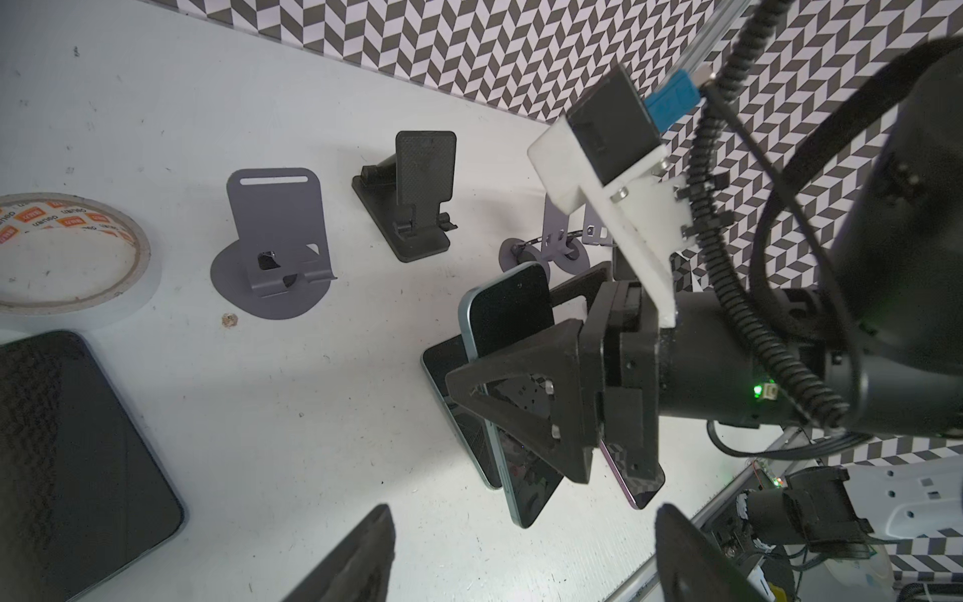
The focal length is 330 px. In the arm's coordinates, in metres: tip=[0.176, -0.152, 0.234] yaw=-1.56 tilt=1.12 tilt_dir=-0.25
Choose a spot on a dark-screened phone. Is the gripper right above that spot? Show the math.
Dark-screened phone: pixel (508, 312)
Going straight down, the gripper lands at: (377, 552)
Offset right in the picture ≈ 0.014 m
Offset up in the picture ≈ 0.093 m
Picture right, in the arm's axes = (cos(yaw), sin(yaw)) = (cos(-1.56), sin(-1.56)) = (0.011, -1.000)
Picture up, in the arm's axes = (-sin(yaw), cos(yaw)) = (1.000, 0.011)
Move = offset right · picture right + offset up · picture up = 0.014 · (0.011, -1.000) + 0.093 · (1.000, 0.011) = (0.093, -0.013) m
Target = tip + move = (0.176, -0.152) + (0.093, -0.013) = (0.269, -0.165) m
Length of the move = √(0.093² + (-0.013)²) = 0.094 m
Lined up (within 0.02 m)? 0.094 ≥ 0.02, so no
